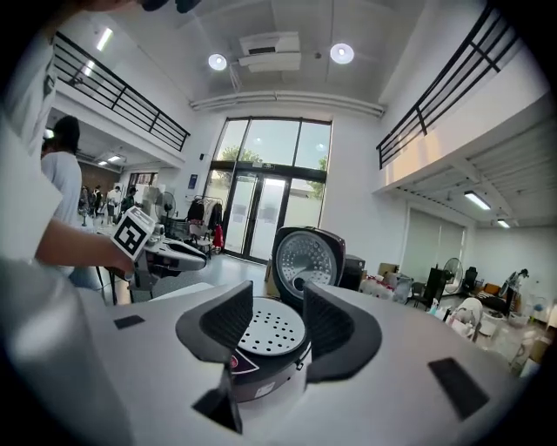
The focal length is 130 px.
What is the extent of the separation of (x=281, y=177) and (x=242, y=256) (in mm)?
2418

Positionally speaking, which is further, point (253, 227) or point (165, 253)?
point (253, 227)

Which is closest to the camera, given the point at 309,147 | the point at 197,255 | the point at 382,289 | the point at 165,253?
the point at 165,253

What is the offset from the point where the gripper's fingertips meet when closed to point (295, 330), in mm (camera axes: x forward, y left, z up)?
(219, -55, -279)

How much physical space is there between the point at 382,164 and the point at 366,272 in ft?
8.652

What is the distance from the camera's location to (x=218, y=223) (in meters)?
3.308

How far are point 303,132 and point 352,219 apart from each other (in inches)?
110.18

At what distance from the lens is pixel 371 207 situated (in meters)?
2.782

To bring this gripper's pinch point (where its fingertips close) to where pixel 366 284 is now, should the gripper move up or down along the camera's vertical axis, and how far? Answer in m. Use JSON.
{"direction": "down", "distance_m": 1.178}

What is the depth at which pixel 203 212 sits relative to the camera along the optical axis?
315.6cm

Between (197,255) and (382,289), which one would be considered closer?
(197,255)

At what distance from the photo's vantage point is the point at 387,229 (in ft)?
8.836

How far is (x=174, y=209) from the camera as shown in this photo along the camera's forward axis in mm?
3401

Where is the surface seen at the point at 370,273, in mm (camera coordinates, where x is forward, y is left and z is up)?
(2714, -2217, -1328)

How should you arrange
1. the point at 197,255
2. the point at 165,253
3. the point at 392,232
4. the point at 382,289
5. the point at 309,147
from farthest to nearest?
the point at 309,147 > the point at 392,232 > the point at 382,289 > the point at 197,255 > the point at 165,253

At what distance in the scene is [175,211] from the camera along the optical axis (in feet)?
11.671

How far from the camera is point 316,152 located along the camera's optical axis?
3.359 metres

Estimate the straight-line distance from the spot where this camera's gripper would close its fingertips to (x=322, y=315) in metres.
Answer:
0.053

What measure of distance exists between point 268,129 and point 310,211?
284.2 centimetres

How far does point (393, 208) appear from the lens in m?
2.682

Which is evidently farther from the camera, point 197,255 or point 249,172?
point 249,172

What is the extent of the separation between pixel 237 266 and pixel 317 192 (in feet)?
8.928

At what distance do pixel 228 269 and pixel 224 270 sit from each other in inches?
3.54

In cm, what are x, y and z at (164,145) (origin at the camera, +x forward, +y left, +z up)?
(280.7, 331.5, 215.9)

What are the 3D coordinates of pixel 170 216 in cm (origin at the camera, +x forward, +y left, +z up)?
(321.7, 318.6, 8.8)

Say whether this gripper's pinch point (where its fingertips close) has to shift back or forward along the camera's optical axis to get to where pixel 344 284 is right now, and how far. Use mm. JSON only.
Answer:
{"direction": "forward", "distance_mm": 1889}

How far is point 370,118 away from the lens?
2846mm
